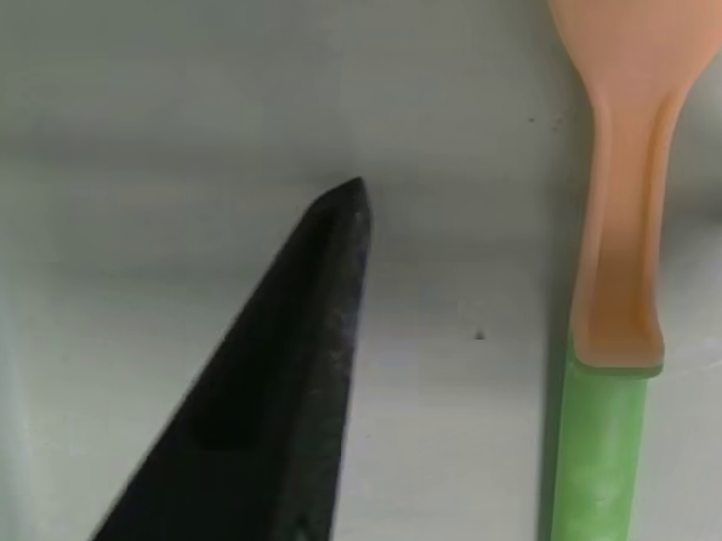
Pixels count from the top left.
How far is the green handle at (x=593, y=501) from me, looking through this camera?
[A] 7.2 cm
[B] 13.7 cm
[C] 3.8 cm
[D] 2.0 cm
[B]
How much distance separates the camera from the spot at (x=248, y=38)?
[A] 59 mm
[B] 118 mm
[B]
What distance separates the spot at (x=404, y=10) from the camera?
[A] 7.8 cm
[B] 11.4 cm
[B]
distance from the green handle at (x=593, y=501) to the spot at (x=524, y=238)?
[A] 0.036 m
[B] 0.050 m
[B]
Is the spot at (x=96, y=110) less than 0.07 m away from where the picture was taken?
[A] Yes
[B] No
[B]
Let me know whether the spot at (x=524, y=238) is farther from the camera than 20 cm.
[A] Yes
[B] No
[B]
